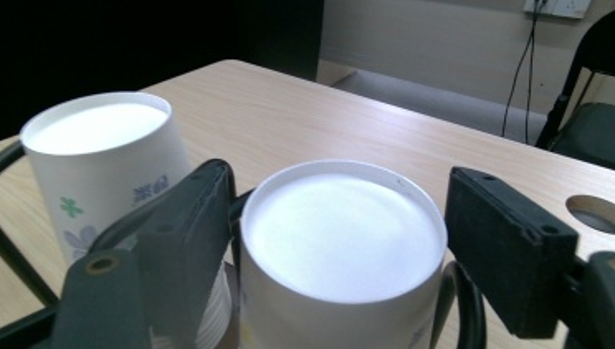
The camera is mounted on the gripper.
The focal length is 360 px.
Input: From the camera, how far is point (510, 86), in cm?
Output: 131.8 centimeters
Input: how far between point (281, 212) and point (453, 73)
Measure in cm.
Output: 149.9 centimeters
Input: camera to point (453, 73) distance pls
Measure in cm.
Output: 141.0 centimeters
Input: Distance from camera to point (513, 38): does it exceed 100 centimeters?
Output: yes
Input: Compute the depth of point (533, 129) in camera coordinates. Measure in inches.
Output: 52.7 inches
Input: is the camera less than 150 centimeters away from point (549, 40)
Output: yes
